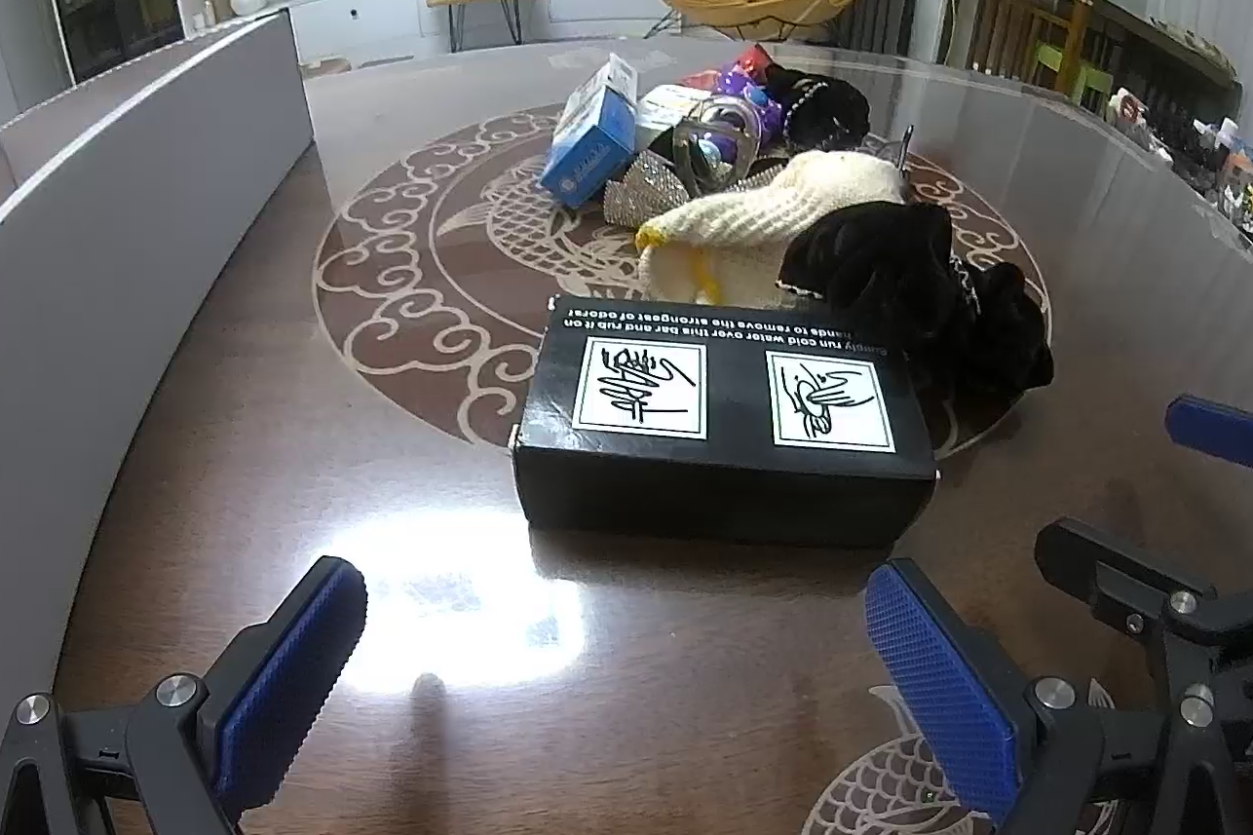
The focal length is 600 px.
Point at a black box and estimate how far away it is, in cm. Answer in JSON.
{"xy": [671, 421], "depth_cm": 12.7}
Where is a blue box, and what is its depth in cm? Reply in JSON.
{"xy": [589, 148], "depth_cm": 23.0}
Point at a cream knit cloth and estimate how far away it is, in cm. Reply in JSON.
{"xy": [714, 249], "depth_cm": 17.3}
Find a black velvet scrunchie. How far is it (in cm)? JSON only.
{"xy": [882, 262], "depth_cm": 13.5}
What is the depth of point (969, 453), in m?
0.168
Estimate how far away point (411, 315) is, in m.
0.213
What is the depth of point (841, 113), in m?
0.303
